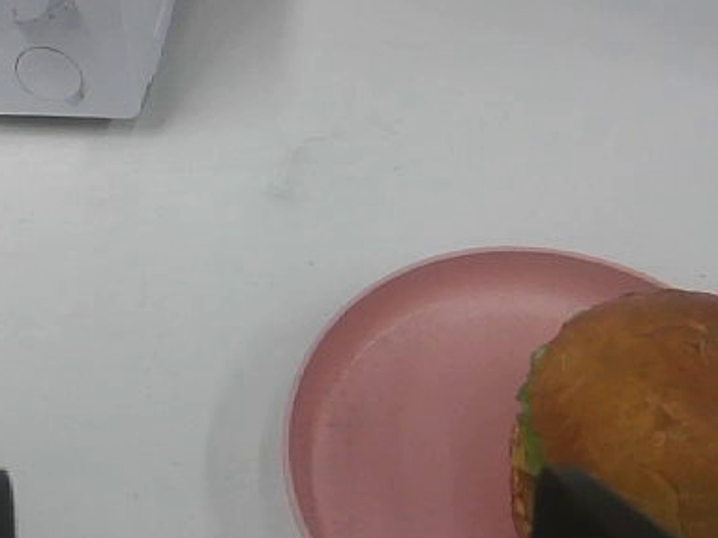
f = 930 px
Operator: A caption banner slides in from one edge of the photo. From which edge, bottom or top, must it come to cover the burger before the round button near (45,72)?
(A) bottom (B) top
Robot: A
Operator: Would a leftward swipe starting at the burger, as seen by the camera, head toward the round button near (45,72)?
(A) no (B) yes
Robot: B
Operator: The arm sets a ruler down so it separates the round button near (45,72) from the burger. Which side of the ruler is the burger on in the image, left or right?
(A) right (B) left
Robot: A
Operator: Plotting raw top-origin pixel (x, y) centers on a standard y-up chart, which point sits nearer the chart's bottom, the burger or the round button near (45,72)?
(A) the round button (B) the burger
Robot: A
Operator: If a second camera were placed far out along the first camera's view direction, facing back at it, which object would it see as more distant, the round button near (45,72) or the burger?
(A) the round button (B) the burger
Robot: B
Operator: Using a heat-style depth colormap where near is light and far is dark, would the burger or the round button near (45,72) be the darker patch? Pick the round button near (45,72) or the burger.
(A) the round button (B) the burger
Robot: A
